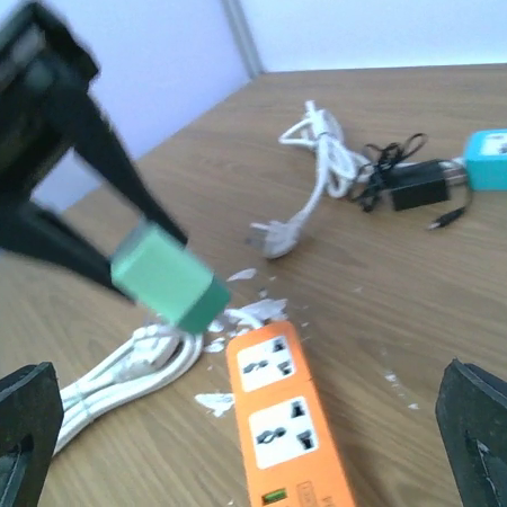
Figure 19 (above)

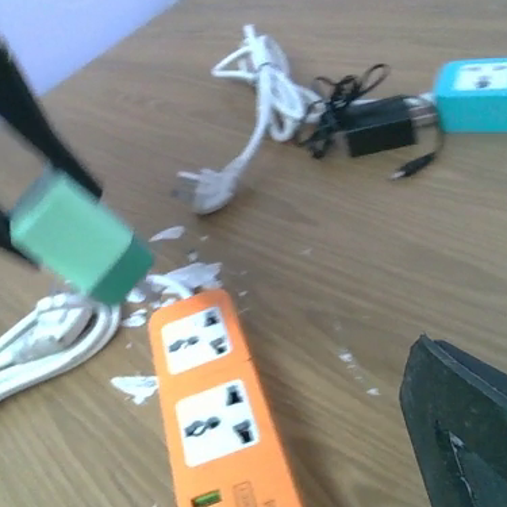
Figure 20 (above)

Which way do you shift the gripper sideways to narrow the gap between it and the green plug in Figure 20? left
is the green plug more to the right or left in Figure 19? left
